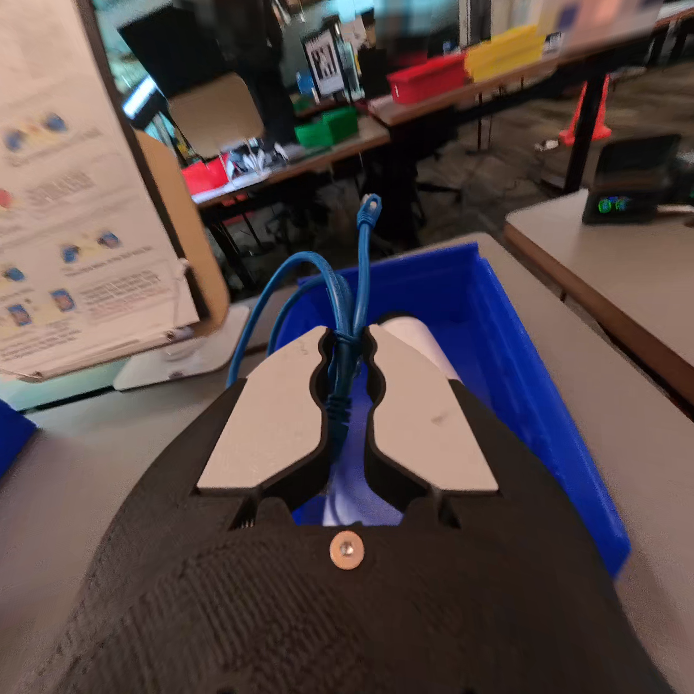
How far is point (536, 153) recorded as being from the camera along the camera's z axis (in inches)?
98.52

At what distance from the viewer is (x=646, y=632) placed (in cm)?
16.6

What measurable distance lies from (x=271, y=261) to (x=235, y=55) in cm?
132.2

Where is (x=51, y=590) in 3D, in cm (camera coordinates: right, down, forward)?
(-28.4, 23.5, 28.0)

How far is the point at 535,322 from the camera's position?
1.126 feet

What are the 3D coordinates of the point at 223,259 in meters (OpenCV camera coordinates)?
(-1.012, -0.716, 2.380)

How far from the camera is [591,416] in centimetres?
25.4

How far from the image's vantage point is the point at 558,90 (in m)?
1.315

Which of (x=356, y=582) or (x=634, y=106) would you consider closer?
(x=356, y=582)

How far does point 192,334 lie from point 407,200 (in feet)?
5.881

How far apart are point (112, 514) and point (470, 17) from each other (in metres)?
3.674

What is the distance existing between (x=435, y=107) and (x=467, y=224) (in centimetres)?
87.6

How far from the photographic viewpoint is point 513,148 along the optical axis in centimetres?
272.9

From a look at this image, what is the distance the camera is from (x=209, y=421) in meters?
0.079

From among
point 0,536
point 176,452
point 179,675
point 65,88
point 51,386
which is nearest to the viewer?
point 179,675

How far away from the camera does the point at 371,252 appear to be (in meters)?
2.004

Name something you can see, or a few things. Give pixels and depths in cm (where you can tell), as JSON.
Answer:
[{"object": "display", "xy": [623, 195], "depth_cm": 37.8}, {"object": "blue bin", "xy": [526, 356], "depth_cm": 20.5}, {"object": "coiled blue network cable", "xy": [343, 300]}]

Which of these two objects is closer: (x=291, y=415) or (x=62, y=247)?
(x=291, y=415)
